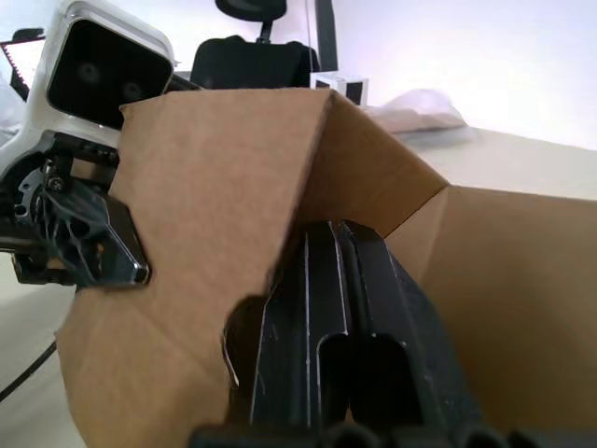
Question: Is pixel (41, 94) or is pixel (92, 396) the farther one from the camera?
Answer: I'd go with pixel (41, 94).

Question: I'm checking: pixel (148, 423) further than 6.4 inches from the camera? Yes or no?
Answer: No.

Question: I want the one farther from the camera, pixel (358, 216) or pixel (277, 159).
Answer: Pixel (358, 216), I'd say.

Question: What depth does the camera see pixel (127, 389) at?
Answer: 3.6 inches.

